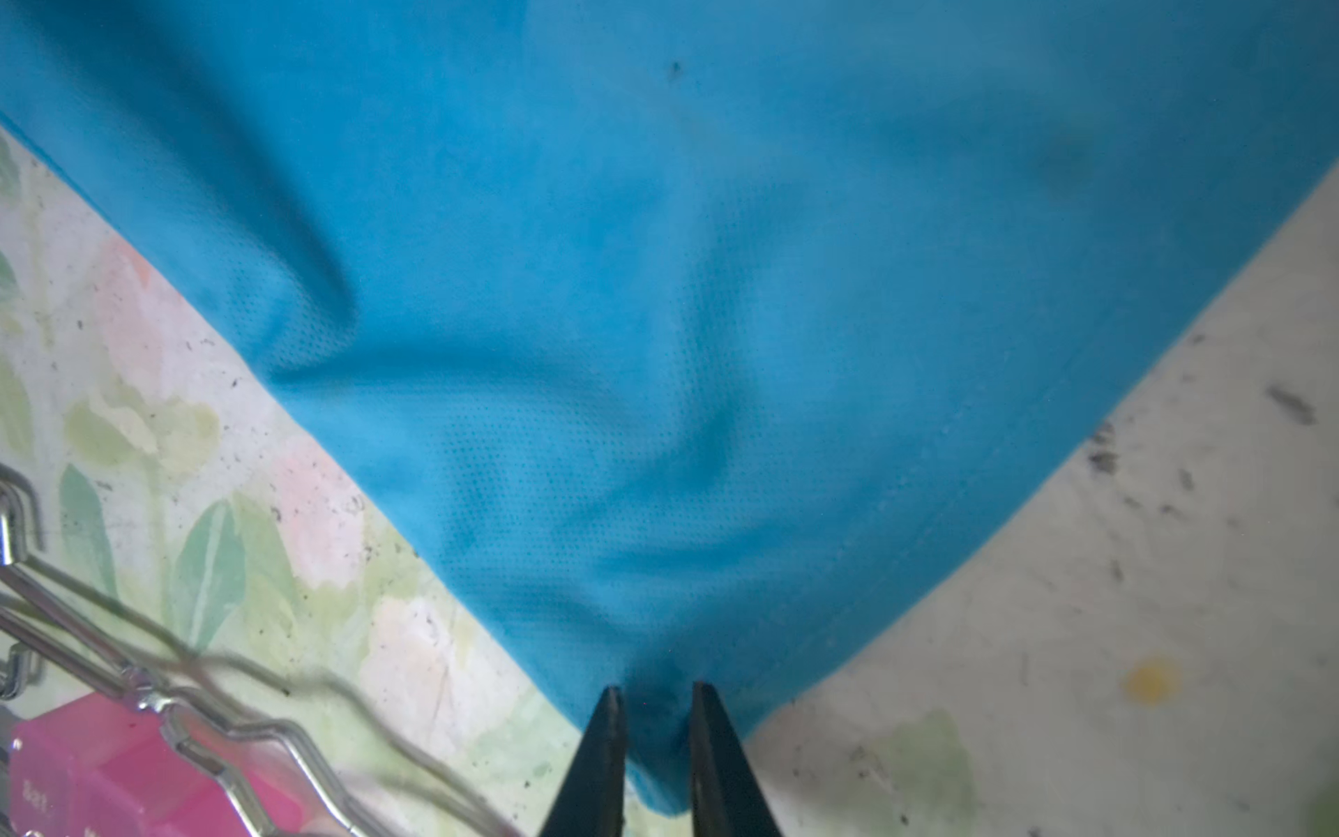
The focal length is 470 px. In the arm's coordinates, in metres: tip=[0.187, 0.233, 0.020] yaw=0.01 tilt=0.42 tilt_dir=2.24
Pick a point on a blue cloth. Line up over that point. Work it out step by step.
Blue cloth: at (699, 291)
Spot straight below the gripper: (669, 681)
Error right in the image ~ 0.006 m
Error up in the image ~ 0.076 m
Image right, in the arm's axes = (cos(yaw), sin(yaw)) = (cos(0.01), sin(0.01)) = (1.000, 0.010)
Image up, in the arm's axes = (-sin(yaw), cos(yaw)) = (-0.010, 1.000)
Move = error right * image right + error up * image up = 0.006 * (1.000, 0.010) + 0.076 * (-0.010, 1.000) = (0.005, 0.076) m
Target = tip + move = (0.187, 0.233) + (0.005, 0.076) = (0.192, 0.309) m
Length of the move = sqrt(0.005**2 + 0.076**2) = 0.076 m
Lined up before moving (within 0.02 m)? 0.076 >= 0.02, so no
